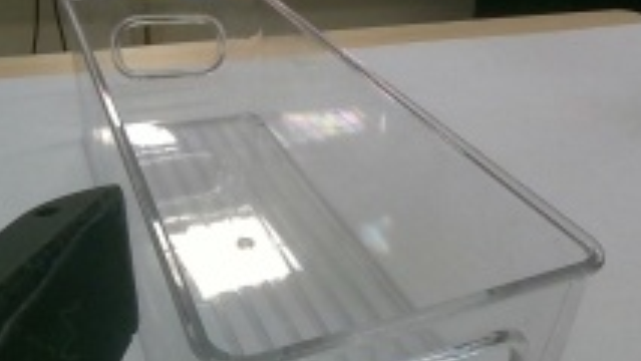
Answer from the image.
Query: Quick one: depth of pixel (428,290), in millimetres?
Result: Its depth is about 233 mm.
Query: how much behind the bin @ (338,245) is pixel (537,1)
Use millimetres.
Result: By about 1320 mm.
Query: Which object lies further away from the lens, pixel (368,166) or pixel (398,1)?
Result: Pixel (398,1) is further.
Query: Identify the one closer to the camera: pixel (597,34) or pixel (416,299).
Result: Pixel (416,299) is closer.
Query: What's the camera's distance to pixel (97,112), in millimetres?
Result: Around 231 mm.
